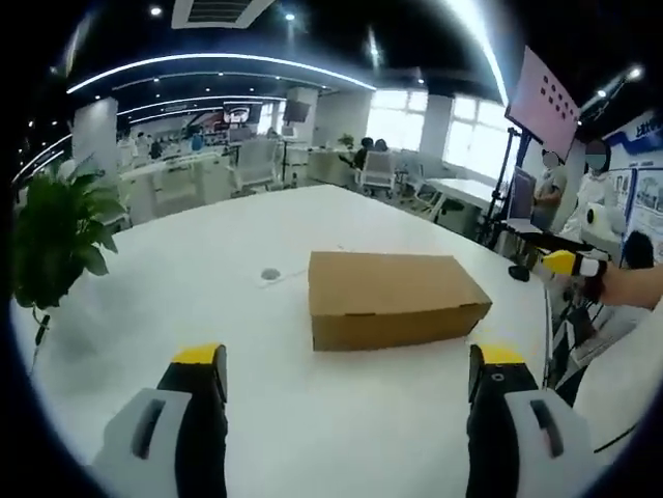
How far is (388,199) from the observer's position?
3492 mm

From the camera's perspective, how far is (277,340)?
1.042ft

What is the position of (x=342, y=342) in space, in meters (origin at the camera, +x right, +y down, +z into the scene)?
(-0.002, 0.132, 0.302)

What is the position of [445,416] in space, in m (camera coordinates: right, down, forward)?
(0.145, 0.232, 0.220)

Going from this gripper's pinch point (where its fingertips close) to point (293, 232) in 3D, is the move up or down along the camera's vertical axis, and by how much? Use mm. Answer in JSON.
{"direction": "up", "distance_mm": 109}

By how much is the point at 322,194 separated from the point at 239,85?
18.988 feet

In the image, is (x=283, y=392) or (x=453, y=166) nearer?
(x=283, y=392)

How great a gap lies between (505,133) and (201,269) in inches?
181.41

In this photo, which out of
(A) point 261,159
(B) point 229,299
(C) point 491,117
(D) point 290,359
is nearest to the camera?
(D) point 290,359

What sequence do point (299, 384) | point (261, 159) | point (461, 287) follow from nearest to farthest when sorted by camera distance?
point (299, 384), point (461, 287), point (261, 159)

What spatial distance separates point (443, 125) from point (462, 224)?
2690 millimetres

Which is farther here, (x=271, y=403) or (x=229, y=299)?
(x=229, y=299)

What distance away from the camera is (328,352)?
0.314 m

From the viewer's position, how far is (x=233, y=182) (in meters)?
2.133

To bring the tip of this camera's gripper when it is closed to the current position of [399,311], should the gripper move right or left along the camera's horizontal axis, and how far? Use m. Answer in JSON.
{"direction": "right", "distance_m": 0.077}

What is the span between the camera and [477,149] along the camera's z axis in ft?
10.844

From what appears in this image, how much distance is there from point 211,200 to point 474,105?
16.076ft

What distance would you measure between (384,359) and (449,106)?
491.3 centimetres

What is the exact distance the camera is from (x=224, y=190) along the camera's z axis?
2.481 meters

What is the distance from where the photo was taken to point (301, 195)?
985 mm

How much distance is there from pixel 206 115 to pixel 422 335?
6240mm

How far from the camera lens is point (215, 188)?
245.2cm

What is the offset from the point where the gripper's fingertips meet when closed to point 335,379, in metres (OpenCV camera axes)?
(-0.010, 0.129, 0.149)

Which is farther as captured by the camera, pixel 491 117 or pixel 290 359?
pixel 491 117

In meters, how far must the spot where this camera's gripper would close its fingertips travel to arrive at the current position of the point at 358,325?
0.165

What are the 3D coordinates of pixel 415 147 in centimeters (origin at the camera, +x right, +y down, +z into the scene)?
(158.1, -230.0, 423.7)

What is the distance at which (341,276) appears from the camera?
0.335 m
